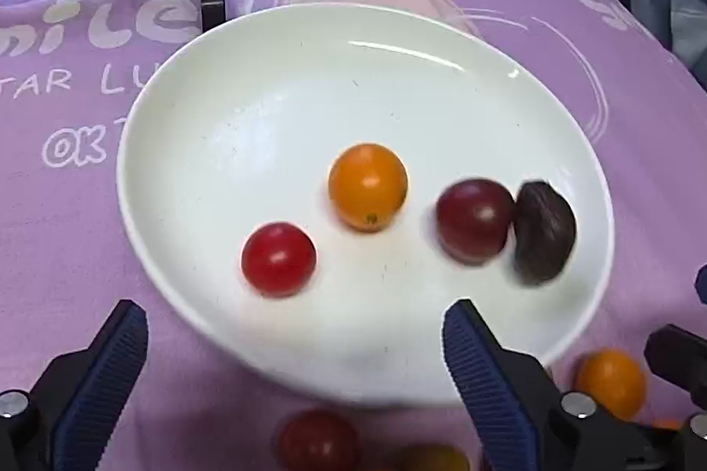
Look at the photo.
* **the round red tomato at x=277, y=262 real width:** 3.0 cm
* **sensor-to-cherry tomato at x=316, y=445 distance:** 15.2 cm
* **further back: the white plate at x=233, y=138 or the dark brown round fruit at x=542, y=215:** the white plate
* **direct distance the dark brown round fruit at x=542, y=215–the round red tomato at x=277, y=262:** 11.8 cm
